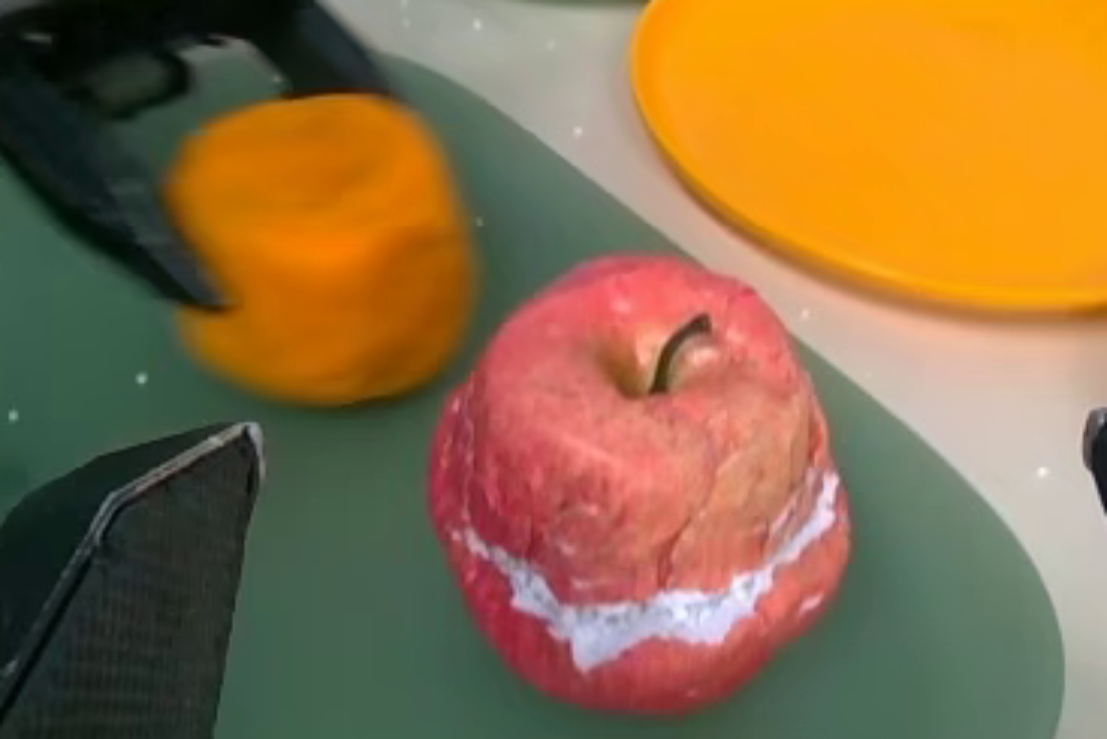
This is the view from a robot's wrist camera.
Prompt: Judging by the image, how wide do you think the apple @ (637, 508) is, in cm? No need to be exact. Just the number.
Response: 7

Prompt: How far away does the apple @ (637, 508) sit from the point where this was shot, in cm? No need to be exact. Just the number.
Response: 19

